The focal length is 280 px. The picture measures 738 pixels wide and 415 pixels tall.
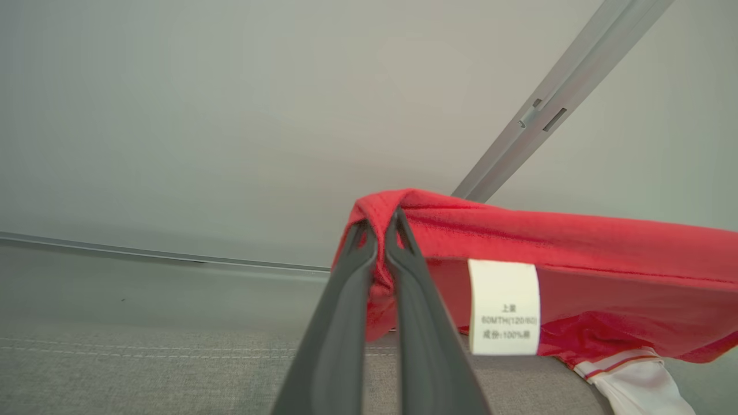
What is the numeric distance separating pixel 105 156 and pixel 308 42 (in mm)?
297

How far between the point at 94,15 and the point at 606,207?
0.693m

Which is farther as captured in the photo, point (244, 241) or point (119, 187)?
point (244, 241)

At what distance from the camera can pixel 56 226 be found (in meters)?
0.416

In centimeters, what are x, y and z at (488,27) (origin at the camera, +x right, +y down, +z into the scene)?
(11.0, -15.6, 25.3)

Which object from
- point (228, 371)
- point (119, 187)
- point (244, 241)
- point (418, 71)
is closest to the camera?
point (228, 371)

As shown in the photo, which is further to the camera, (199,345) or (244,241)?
(244,241)

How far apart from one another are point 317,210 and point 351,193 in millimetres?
61

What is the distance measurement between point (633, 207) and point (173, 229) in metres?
0.749

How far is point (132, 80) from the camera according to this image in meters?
0.274

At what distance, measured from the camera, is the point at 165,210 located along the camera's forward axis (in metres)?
0.405

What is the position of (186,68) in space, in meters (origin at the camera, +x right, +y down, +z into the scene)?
(-0.177, -0.126, 0.268)

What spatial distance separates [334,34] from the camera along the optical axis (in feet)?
0.830

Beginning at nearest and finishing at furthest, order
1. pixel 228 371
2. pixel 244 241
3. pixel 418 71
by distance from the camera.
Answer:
pixel 228 371 → pixel 418 71 → pixel 244 241

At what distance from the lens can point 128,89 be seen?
0.279 meters

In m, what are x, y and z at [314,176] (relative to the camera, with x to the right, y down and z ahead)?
(-0.071, -0.028, 0.373)

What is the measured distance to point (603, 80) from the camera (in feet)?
0.979

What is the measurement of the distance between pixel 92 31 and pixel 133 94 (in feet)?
0.204

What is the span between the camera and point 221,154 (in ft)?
1.123

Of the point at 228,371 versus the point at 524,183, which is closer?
the point at 228,371

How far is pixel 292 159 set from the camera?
35.1 centimetres

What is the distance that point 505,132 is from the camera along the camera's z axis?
1.101 ft

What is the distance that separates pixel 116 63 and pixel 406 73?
11.15 inches
